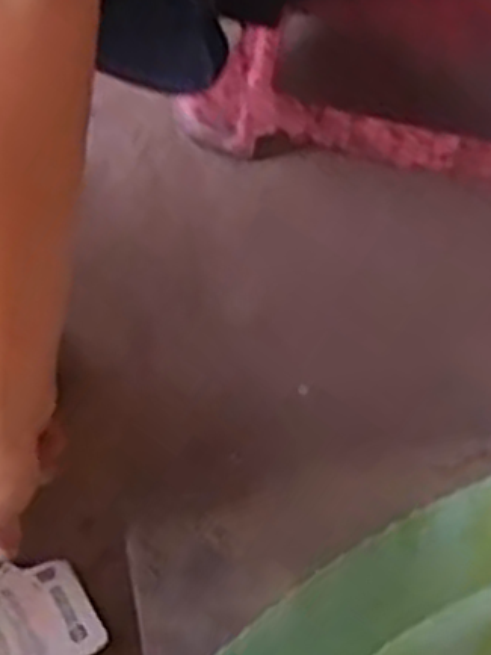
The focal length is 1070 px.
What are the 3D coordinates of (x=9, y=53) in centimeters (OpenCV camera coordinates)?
(-8.6, -9.8, 39.9)

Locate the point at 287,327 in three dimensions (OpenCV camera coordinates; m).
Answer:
(0.034, 0.001, 0.874)

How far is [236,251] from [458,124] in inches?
7.96

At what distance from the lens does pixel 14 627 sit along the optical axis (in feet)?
2.480

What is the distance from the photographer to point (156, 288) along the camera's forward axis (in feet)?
2.868

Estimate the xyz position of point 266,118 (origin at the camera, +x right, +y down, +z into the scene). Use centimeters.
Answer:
(1.5, -15.6, 83.8)

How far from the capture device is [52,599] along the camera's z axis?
2.505 feet

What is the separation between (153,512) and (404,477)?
0.571ft

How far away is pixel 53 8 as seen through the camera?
397 mm

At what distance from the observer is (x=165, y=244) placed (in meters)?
0.883

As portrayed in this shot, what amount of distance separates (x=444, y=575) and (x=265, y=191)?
1.225 feet

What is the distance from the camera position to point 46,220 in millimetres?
476

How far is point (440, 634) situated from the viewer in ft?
1.934

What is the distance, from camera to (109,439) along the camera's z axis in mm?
834

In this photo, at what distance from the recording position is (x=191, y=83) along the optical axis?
55.6 centimetres
